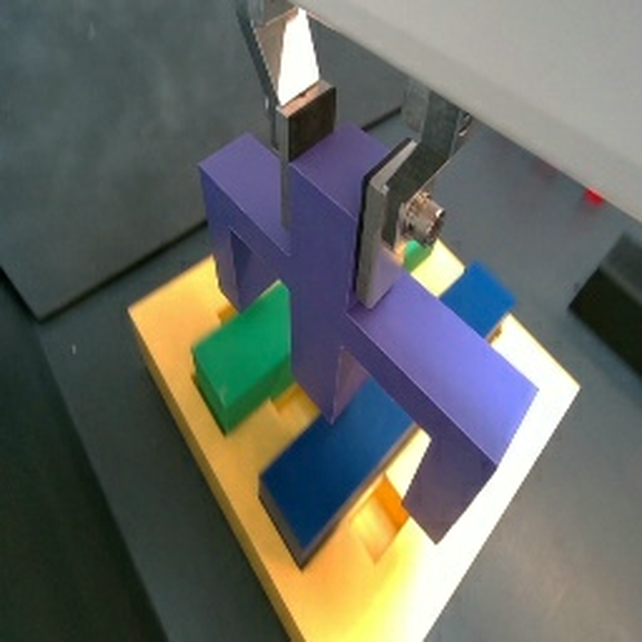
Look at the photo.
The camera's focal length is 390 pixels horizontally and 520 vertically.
Given pixel <129, 252> and pixel <447, 389>, return the one farther from the camera.
Answer:
Pixel <129, 252>
How far away does pixel <379, 201> sit from the point where this was shot? No need to be exact. Write numbers in words.
Answer:
One hundred eight millimetres
Please determine whether pixel <161, 342> is closer to the camera than pixel <46, 194>.
Answer:
Yes
Guess how far pixel <184, 520> is from the lens. No need to be exact. Write numbers in words.
Answer:
Two hundred sixty millimetres
distance camera pixel <347, 412>
No need to be exact. Write numbers in words.
Answer:
Two hundred eighteen millimetres
Please compute the straight-line distance between pixel <129, 252> and pixel <46, 194>. No need to be exact. Write numbers in words.
Answer:
Sixty-seven millimetres
